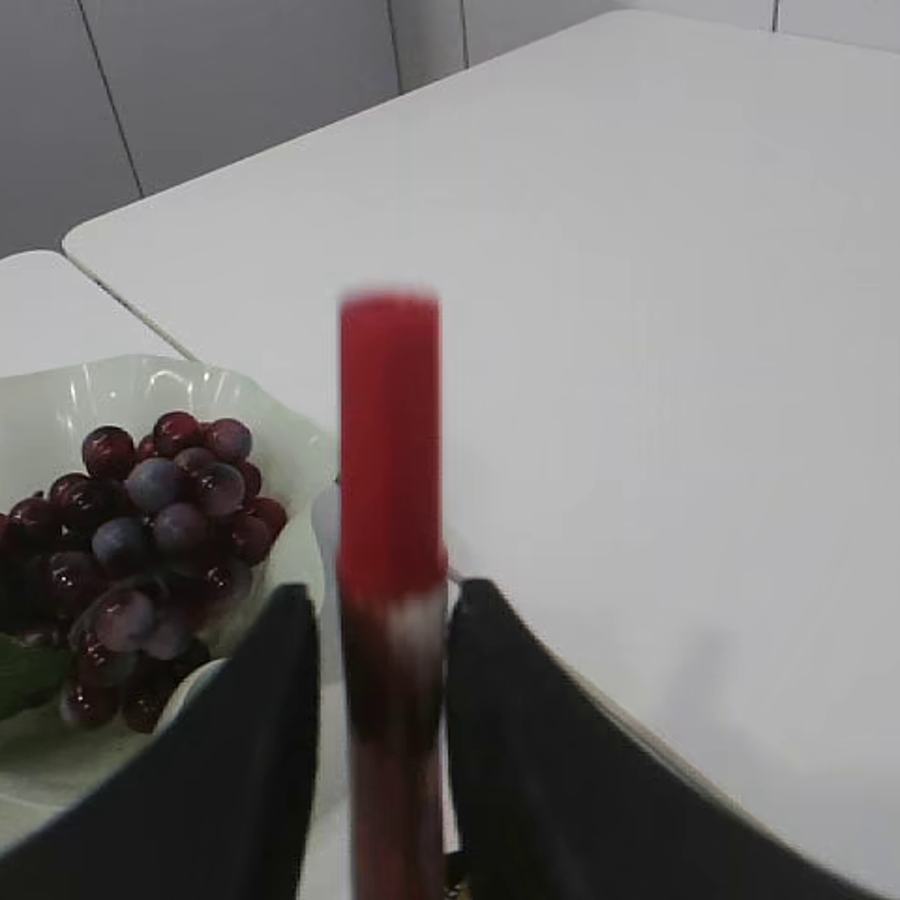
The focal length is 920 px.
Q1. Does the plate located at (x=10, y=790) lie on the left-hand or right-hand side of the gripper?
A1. Left

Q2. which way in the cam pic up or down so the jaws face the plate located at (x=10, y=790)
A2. Down

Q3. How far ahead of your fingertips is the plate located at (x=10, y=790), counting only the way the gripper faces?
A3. Approximately 9.0 centimeters

